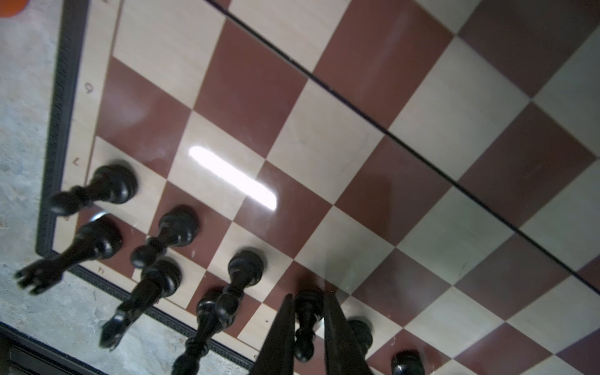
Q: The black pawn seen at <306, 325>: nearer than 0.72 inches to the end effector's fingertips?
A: Yep
